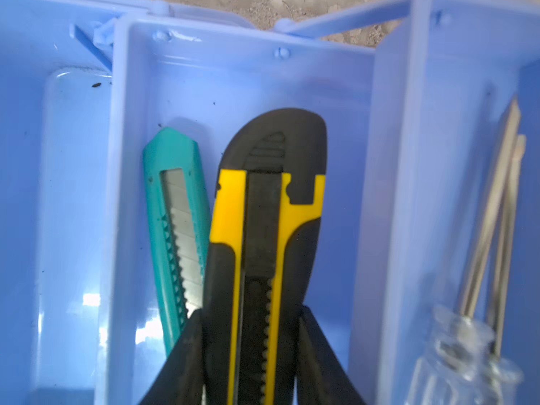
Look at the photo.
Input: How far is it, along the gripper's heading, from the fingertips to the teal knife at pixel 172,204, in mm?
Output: 24
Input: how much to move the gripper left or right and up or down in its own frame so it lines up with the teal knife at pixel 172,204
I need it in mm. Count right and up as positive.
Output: -28, 36
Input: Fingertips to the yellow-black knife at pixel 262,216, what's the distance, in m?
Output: 0.044
